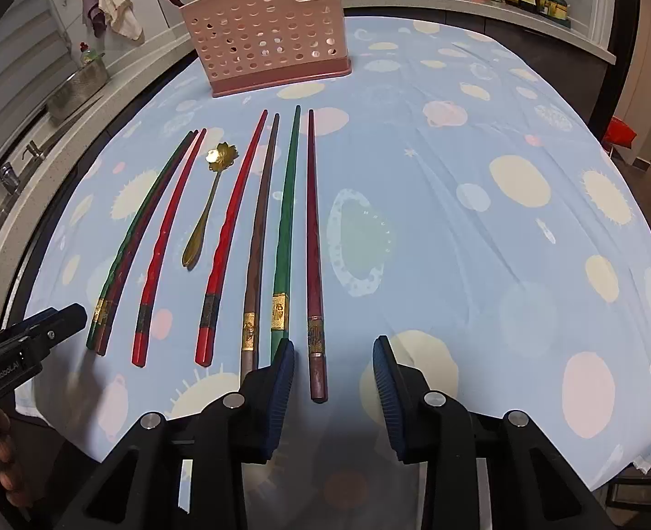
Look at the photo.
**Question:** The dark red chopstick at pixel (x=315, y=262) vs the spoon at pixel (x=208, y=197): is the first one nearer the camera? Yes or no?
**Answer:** Yes.

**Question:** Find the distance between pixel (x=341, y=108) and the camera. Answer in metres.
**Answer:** 0.235 metres.

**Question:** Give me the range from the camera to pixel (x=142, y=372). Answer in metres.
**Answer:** 0.136 metres.

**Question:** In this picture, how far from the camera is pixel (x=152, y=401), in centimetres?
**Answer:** 12.6 centimetres.

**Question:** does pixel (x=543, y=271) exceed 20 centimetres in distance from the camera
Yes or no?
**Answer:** No.

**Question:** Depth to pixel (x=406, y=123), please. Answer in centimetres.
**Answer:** 21.1 centimetres.

